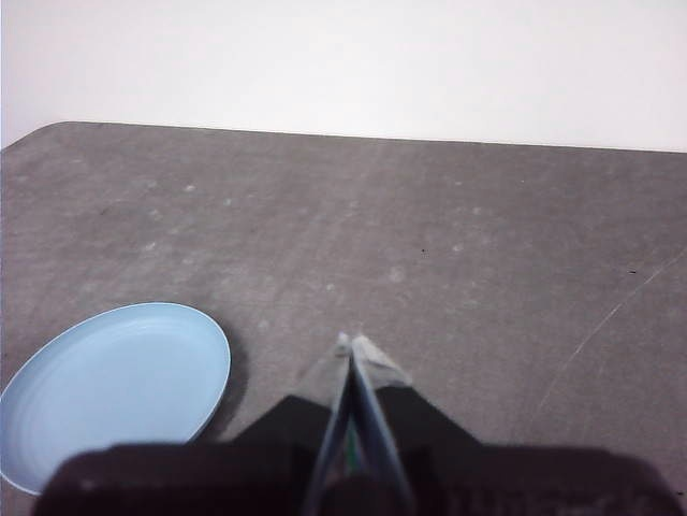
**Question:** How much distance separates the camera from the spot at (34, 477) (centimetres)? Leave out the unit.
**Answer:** 37.2

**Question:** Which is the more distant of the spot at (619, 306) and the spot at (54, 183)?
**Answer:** spot at (54, 183)

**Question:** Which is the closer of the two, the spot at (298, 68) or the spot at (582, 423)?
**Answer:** spot at (582, 423)

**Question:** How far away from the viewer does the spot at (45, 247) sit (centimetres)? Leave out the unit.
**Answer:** 63.8

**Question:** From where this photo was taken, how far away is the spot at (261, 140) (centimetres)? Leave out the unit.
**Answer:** 85.0

